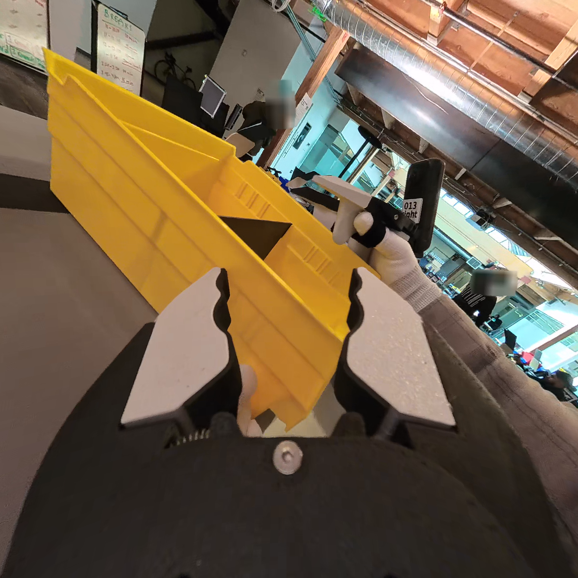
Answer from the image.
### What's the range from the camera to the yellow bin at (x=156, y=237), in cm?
16.5 centimetres.

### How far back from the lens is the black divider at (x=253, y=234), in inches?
10.1 inches.

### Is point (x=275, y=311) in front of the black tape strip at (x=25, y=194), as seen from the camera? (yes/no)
Yes.

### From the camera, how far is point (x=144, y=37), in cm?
109.2 centimetres.

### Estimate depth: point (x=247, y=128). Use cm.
205.6 centimetres.

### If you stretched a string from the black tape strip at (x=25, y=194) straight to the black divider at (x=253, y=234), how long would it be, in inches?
7.5 inches.

